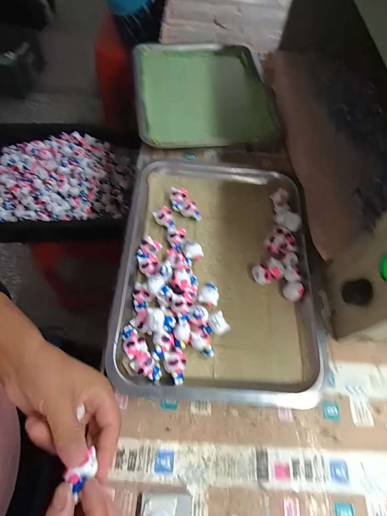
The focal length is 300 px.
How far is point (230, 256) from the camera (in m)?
0.397
